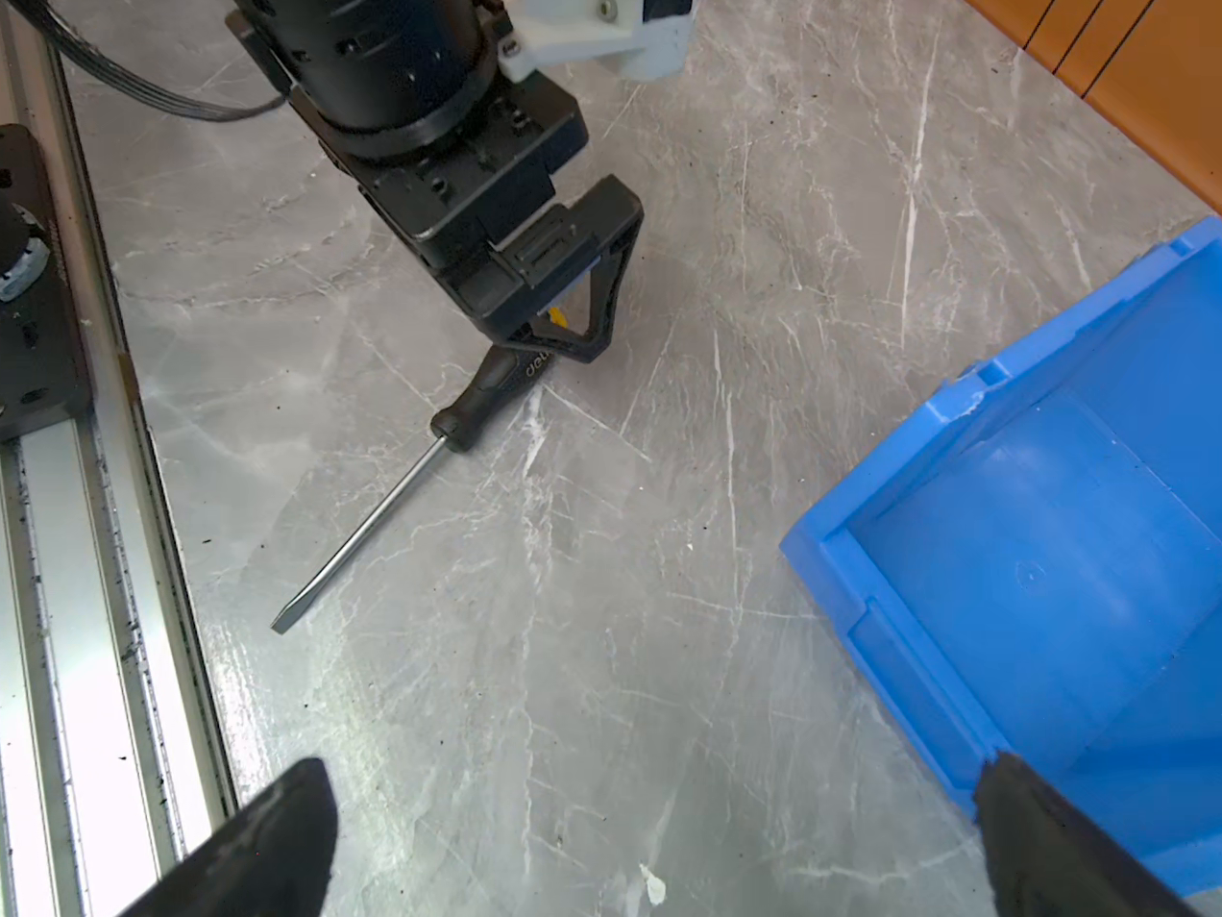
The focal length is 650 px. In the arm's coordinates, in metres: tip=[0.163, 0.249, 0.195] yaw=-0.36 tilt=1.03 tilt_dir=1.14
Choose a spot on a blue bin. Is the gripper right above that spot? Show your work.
Blue bin: at (1154, 564)
Going straight down, the gripper lands at: (595, 825)
Error right in the picture ≈ 0.283 m
Error up in the picture ≈ 0.106 m
Picture right, in the arm's axes = (cos(yaw), sin(yaw)) = (cos(-0.36), sin(-0.36)) = (0.936, -0.352)
Picture up, in the arm's axes = (-sin(yaw), cos(yaw)) = (0.352, 0.936)
Move = error right × picture right + error up × picture up = 0.283 × (0.936, -0.352) + 0.106 × (0.352, 0.936) = (0.302, 0.000) m
New position = tip + move = (0.163, 0.249) + (0.302, 0.000) = (0.465, 0.249) m
Distance to move = √(0.302² + 0.000²) = 0.302 m
Lined up (within 0.02 m)? 0.302 ≥ 0.02, so no
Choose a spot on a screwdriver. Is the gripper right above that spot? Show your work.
Screwdriver: at (507, 372)
Going straight down, the gripper lands at: (595, 825)
Error right in the picture ≈ -0.052 m
Error up in the picture ≈ 0.180 m
Picture right, in the arm's axes = (cos(yaw), sin(yaw)) = (cos(-0.36), sin(-0.36)) = (0.936, -0.352)
Picture up, in the arm's axes = (-sin(yaw), cos(yaw)) = (0.352, 0.936)
Move = error right × picture right + error up × picture up = -0.052 × (0.936, -0.352) + 0.180 × (0.352, 0.936) = (0.015, 0.187) m
New position = tip + move = (0.163, 0.249) + (0.015, 0.187) = (0.178, 0.436) m
Distance to move = √(0.015² + 0.187²) = 0.188 m
Lined up (within 0.02 m)? 0.188 ≥ 0.02, so no
